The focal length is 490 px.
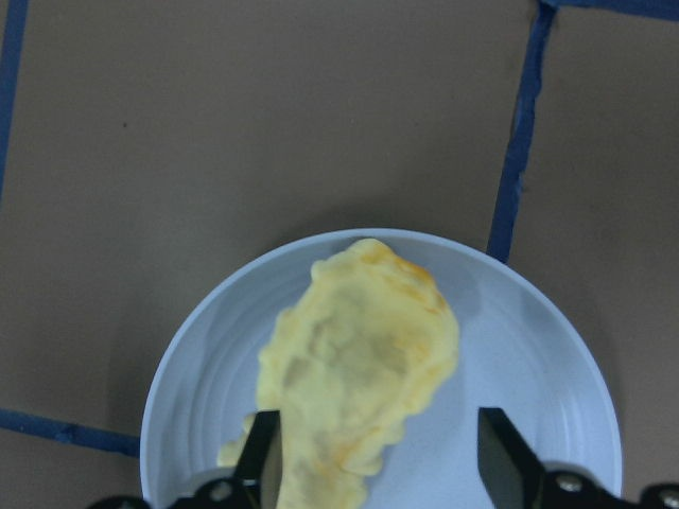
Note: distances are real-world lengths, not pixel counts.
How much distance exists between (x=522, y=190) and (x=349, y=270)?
9.0 centimetres

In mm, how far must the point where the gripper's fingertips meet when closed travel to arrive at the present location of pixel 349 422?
27

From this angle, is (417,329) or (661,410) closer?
(417,329)

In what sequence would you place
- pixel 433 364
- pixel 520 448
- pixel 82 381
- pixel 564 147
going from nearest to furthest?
pixel 520 448 → pixel 433 364 → pixel 564 147 → pixel 82 381

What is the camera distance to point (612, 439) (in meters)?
0.20

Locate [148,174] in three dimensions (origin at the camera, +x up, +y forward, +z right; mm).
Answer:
(36, 232, -94)

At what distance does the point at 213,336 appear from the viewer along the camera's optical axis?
216 mm

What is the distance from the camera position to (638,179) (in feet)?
0.71

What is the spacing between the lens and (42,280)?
0.780ft

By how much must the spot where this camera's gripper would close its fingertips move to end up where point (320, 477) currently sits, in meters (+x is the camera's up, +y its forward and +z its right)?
(-0.027, 0.029, -0.020)

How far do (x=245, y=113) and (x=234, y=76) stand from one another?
0.70 inches

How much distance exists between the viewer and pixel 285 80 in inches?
8.88

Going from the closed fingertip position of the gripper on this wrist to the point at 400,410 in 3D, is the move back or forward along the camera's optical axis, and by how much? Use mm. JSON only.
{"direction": "forward", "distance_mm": 25}

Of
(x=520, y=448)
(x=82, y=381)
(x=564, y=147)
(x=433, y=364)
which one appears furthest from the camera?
(x=82, y=381)

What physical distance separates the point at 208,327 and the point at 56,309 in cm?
8.5

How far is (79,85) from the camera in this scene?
23.3 cm

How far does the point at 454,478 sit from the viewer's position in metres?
0.23

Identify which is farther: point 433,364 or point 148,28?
point 148,28

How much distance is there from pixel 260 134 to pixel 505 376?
0.16 meters

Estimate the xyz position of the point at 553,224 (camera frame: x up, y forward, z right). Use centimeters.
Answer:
(1.2, 21.9, 9.3)

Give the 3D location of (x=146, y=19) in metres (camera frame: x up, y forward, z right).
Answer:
(0.109, 0.229, -0.093)

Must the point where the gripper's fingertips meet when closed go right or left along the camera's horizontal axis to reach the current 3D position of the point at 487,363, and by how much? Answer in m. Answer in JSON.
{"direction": "right", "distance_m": 0.053}

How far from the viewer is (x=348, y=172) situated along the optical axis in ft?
0.74

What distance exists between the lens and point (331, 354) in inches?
7.29

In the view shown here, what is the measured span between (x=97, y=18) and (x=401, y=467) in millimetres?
254

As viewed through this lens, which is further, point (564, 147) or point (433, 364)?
point (564, 147)

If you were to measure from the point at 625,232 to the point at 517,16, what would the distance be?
0.11 m
